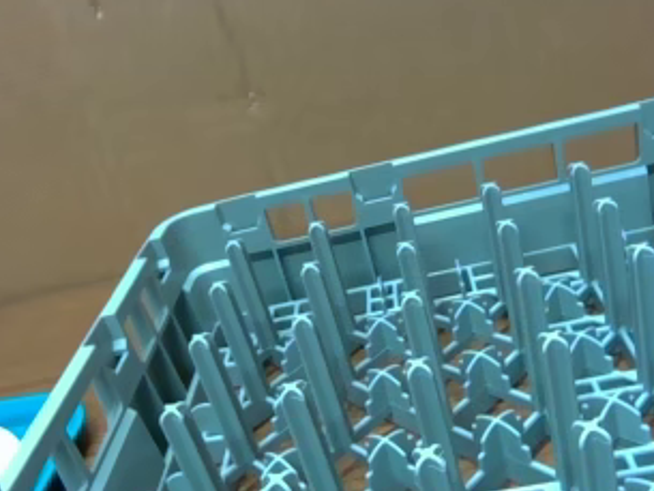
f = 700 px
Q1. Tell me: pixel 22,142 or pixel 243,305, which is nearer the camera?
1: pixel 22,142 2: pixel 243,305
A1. 2

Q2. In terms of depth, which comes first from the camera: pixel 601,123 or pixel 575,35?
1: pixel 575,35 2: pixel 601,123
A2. 2

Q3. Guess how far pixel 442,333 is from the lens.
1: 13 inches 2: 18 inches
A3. 2

